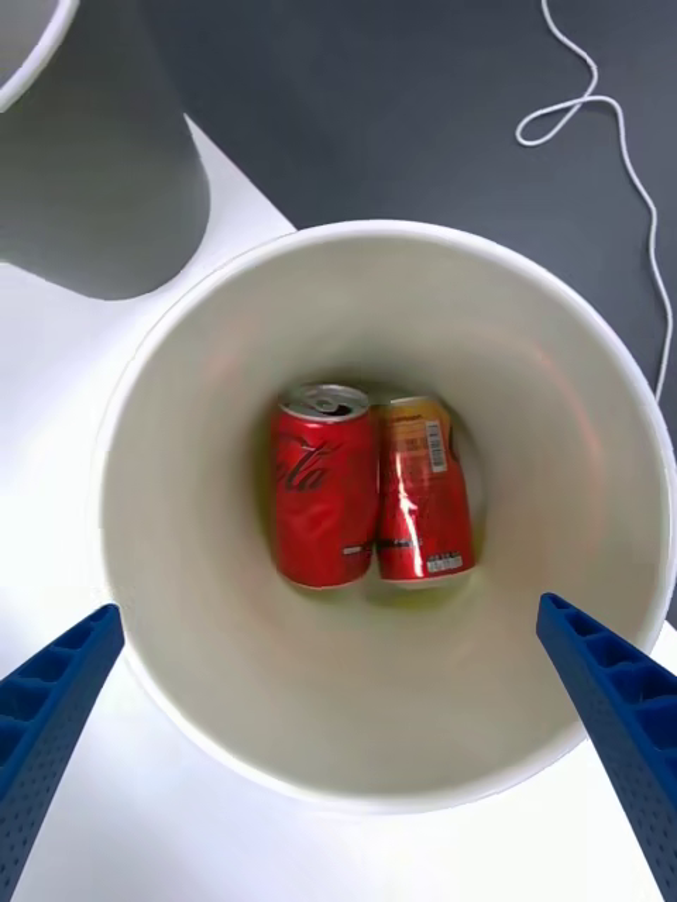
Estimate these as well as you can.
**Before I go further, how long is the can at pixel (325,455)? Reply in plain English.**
Looks like 0.126 meters.

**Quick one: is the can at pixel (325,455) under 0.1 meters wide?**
Yes.

